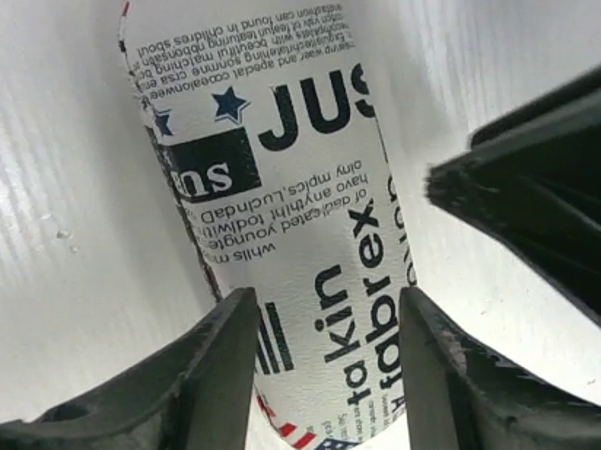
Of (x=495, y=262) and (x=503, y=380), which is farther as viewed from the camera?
(x=495, y=262)

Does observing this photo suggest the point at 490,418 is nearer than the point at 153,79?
Yes

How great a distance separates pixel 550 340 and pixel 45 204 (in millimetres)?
208

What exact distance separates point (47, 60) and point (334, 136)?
81 millimetres

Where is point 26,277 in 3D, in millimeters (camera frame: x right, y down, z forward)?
(-80, 15, 170)

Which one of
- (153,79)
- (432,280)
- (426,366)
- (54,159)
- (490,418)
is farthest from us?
(432,280)

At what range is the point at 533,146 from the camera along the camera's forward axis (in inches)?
5.41

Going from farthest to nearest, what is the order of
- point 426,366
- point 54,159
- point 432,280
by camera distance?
point 432,280 → point 54,159 → point 426,366

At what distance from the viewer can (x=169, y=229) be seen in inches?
7.08

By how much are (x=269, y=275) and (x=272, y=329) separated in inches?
0.64

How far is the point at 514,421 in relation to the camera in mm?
65

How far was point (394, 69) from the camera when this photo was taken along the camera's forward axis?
0.191m

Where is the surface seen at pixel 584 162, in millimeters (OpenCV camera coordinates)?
(67, -15, 129)

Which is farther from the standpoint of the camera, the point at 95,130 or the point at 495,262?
the point at 495,262

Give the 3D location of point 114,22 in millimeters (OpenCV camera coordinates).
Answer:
(-52, -56, 161)

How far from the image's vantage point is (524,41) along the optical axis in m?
0.204

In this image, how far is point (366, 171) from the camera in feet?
0.530

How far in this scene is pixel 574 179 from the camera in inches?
5.26

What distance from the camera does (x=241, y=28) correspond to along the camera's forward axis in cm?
14.0

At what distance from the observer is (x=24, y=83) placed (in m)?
0.158

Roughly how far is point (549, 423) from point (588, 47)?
0.195 meters

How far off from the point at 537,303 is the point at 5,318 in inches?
7.85

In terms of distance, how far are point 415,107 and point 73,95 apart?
10.9cm
